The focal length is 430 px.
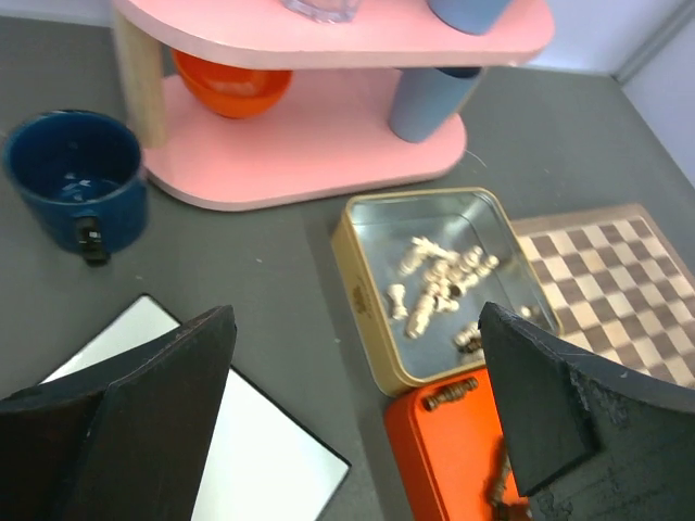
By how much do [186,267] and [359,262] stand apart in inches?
6.14

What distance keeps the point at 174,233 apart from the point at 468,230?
0.32 meters

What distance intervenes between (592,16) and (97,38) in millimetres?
763

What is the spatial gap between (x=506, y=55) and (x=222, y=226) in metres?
0.30

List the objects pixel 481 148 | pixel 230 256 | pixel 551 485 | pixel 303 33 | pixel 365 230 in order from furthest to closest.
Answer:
1. pixel 481 148
2. pixel 365 230
3. pixel 230 256
4. pixel 303 33
5. pixel 551 485

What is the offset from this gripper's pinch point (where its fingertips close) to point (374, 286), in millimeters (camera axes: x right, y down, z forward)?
(17, 2, 215)

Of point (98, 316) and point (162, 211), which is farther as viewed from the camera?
point (162, 211)

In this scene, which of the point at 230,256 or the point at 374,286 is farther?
the point at 230,256

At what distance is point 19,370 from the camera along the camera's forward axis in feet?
1.00

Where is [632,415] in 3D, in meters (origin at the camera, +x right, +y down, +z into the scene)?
(0.044, 0.024, 0.066)

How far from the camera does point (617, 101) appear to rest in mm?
787

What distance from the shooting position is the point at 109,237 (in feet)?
1.10

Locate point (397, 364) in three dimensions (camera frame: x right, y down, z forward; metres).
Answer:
(0.036, 0.082, 0.339)

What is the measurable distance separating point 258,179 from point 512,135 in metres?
0.41

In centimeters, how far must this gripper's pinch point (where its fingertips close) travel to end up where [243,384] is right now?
21.7

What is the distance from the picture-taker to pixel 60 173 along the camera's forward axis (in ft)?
1.14

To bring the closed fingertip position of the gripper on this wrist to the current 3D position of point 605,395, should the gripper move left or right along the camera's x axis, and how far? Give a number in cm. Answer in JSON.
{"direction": "right", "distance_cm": 4.3}

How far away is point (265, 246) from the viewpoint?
41.4 cm

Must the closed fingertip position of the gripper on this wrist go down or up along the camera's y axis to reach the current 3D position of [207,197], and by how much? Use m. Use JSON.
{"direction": "up", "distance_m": 0.078}

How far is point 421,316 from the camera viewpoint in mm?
409

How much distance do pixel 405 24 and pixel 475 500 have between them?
0.39 meters

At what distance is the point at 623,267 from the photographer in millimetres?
523

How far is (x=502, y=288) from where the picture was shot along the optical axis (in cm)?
47.2

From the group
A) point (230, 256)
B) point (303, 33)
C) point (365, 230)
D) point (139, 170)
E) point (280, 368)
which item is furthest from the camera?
point (365, 230)

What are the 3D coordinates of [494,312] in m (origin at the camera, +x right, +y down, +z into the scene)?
(0.045, 0.016, 0.135)

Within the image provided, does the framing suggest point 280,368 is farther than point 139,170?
Yes

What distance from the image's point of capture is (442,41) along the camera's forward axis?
1.081 ft
